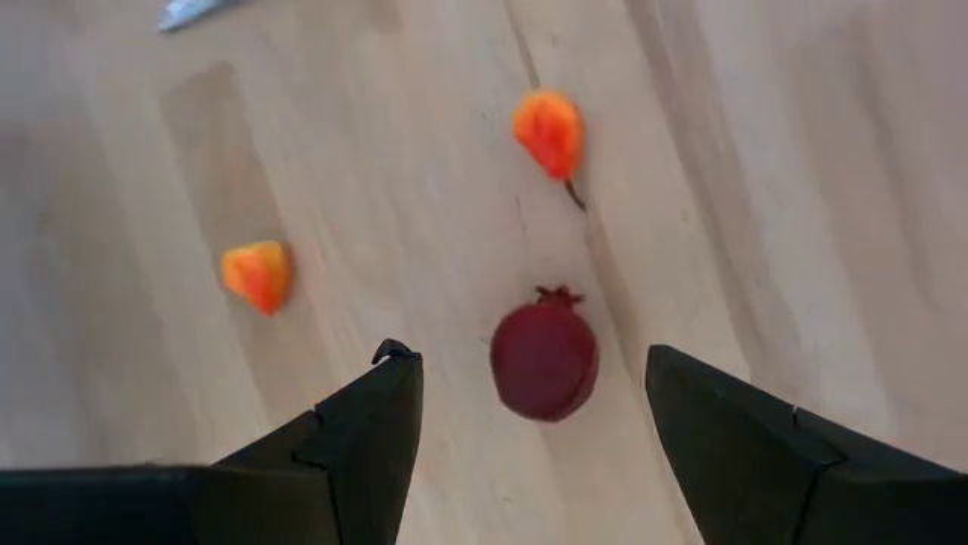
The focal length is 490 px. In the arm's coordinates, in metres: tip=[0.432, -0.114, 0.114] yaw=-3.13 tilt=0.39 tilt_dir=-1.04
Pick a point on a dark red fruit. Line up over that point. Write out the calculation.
Dark red fruit: pixel (543, 359)
Spot straight below the gripper: (555, 326)
Error right in the image ~ -0.004 m
Error up in the image ~ -0.011 m
Image right, in the arm's axes = (cos(yaw), sin(yaw)) = (cos(-3.13), sin(-3.13)) = (-1.000, -0.012)
Image up, in the arm's axes = (-sin(yaw), cos(yaw)) = (0.012, -1.000)
Move = error right * image right + error up * image up = -0.004 * (-1.000, -0.012) + (-0.011) * (0.012, -1.000) = (0.004, 0.011) m
New position = tip + move = (0.432, -0.114) + (0.004, 0.011) = (0.436, -0.103) m
Length of the move = sqrt(0.004**2 + 0.011**2) = 0.012 m
Already lined up (within 0.02 m)? 0.012 < 0.02, so yes
